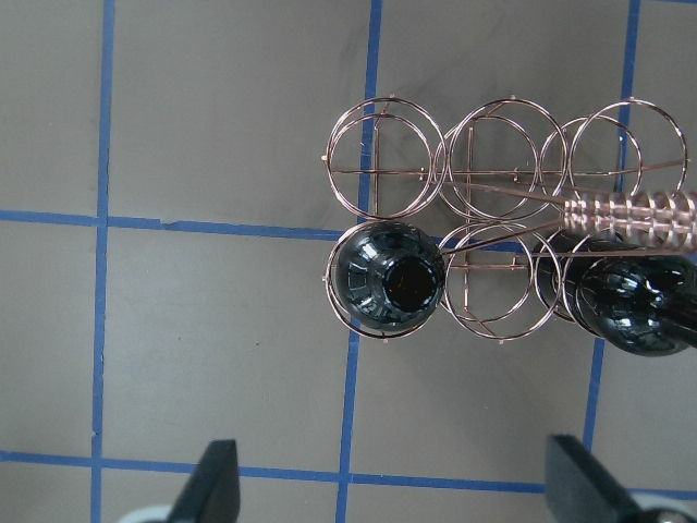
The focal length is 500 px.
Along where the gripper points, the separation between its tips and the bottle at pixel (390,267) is 7.1 cm.
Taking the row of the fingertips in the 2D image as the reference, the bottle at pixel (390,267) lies above it.
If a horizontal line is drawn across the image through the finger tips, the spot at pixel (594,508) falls below it.
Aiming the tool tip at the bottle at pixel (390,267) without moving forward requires 0.5 cm to the right and 5.0 cm up.
